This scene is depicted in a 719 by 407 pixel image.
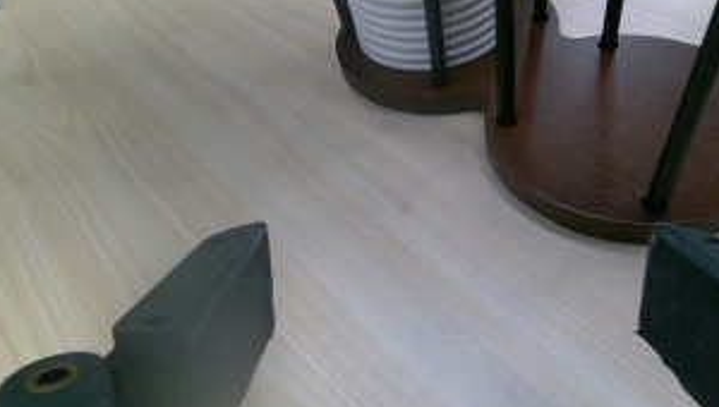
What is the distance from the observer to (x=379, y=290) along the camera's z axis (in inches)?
6.85

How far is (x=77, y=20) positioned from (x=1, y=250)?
0.202 m

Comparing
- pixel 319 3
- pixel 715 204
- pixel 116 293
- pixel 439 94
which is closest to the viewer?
pixel 715 204

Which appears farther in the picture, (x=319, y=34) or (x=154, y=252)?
(x=319, y=34)

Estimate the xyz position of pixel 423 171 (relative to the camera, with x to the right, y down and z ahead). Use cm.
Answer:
(2.6, -1.3, 20.7)

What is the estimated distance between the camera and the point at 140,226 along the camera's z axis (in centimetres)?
22.1

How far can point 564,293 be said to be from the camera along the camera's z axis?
158mm

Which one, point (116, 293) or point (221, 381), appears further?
point (116, 293)

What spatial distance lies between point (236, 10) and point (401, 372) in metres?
0.261

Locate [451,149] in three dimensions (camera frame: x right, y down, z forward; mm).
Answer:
(38, -22, 211)

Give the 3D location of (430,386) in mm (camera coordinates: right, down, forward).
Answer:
(21, 53, 148)

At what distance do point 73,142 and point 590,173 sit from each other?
0.793 feet

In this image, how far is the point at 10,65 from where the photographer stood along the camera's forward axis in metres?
0.343

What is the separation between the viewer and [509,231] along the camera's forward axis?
178 millimetres

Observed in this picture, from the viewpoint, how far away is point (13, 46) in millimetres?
359

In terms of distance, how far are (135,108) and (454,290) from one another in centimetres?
19.9

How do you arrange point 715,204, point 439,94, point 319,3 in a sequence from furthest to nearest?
1. point 319,3
2. point 439,94
3. point 715,204

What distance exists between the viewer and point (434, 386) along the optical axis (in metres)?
0.148

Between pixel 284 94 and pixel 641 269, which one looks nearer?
pixel 641 269

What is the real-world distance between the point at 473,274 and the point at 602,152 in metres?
0.065

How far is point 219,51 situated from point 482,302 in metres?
0.216

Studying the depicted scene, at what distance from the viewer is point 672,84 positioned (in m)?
0.193

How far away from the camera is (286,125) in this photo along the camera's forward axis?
245mm
